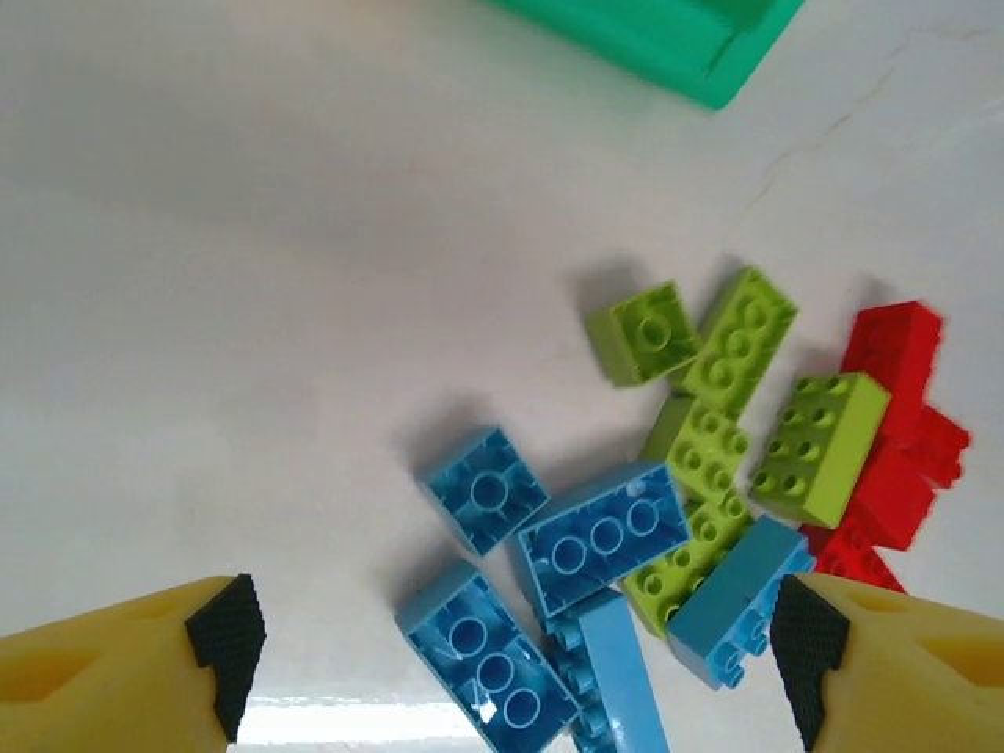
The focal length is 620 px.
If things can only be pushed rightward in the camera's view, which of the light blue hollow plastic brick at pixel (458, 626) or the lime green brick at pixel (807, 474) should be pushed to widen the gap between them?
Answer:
The lime green brick.
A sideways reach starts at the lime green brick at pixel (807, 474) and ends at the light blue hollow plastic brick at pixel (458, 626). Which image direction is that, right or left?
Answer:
Left.
